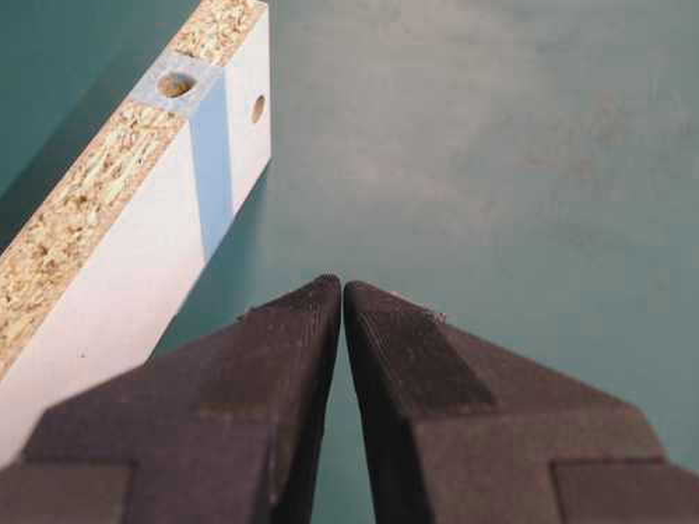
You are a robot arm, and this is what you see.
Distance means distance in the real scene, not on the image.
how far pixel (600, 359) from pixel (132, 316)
11.3 centimeters
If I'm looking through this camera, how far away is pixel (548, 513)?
7.0 centimeters
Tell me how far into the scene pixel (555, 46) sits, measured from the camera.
29.0 centimeters
